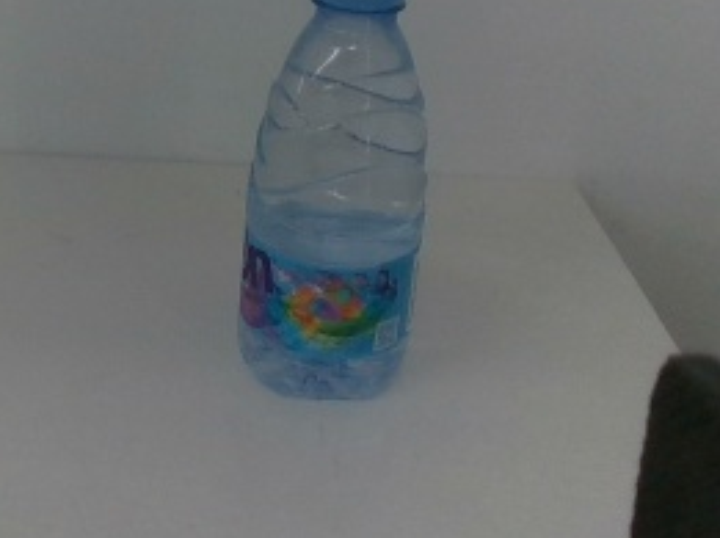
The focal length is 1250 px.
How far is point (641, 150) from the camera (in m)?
0.666
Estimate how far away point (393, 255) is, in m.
0.445
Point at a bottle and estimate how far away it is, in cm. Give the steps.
Pixel: (335, 200)
Endpoints: (251, 165), (427, 181)
Apparent size = sqrt((427 - 251)^2 + (181 - 165)^2) = 177 px
Actual size ≈ 6.4 cm
Distance = focal length * actual size / apparent size = 1250 * 6.4 / 177 = 45.2 cm
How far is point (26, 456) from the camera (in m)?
0.441
